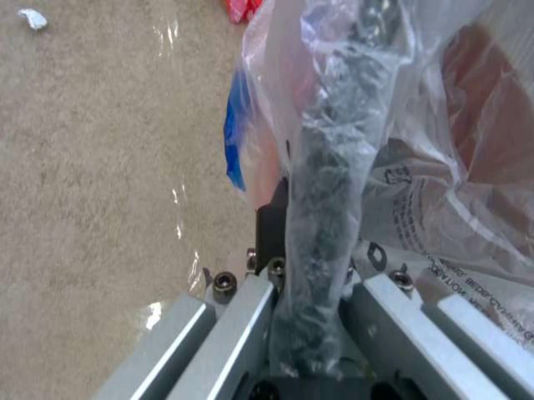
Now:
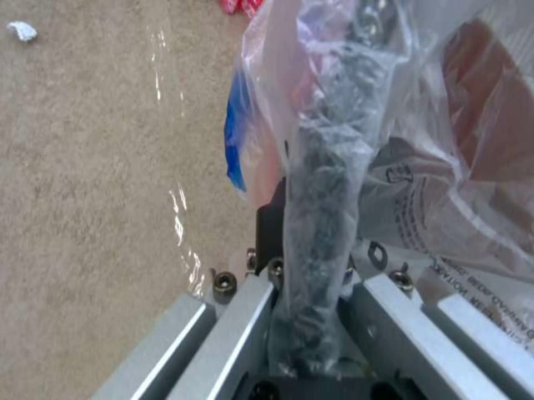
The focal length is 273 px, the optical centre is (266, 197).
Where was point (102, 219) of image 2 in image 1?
[106, 209]
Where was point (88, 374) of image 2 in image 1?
[88, 355]
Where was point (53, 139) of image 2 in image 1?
[60, 127]
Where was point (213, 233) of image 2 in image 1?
[212, 230]
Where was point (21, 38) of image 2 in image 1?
[32, 26]
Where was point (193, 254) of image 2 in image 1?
[192, 249]
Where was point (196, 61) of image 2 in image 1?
[201, 65]
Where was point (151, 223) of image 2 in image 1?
[153, 216]
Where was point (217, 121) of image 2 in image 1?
[219, 125]
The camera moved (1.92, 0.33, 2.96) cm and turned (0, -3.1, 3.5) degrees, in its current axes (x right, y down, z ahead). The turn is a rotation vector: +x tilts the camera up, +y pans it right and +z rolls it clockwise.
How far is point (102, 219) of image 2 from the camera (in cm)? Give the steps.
Same point in image 1: (106, 209)
Lens distortion: small
Without the rotation = (106, 209) rotated by (0, 3.1, -3.5) degrees = (126, 218)
Parallax in x = 126 − 102 = 24 px
Pixels from centre = 126 − 266 = -140 px
Depth = (focal length × move right − pixels from centre × move ahead) / parallax = (273 × 1.92 − (-140) × 2.96) / 24 = (524.16 − (-414.4)) / 24 = 938.56 / 24 = 39.1 cm
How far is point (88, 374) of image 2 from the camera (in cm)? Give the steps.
Same point in image 1: (88, 355)
Lens distortion: small, but non-square pixels can throw off triangulation
Depth by eye ≈ 35.2 cm
